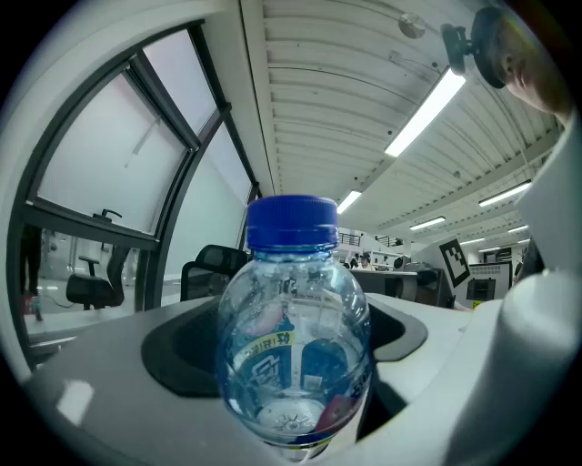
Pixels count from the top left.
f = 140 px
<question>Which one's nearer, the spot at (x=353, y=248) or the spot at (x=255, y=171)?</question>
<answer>spot at (x=255, y=171)</answer>
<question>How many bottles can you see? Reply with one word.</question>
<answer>One</answer>
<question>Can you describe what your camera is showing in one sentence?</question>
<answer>A clear plastic bottle with a blue cap stands close to the camera in a bright office, with large framed windows and office chairs to the left, ceiling lights overhead, and part of a person's face at the upper right.</answer>
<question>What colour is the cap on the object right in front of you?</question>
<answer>The cap is blue.</answer>
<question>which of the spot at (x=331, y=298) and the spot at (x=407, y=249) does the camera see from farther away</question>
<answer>spot at (x=407, y=249)</answer>
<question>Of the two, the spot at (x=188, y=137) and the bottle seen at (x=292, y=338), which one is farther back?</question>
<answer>spot at (x=188, y=137)</answer>
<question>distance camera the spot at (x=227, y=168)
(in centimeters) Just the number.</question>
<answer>163</answer>
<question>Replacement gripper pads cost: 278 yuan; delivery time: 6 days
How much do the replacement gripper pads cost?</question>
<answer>278 yuan</answer>
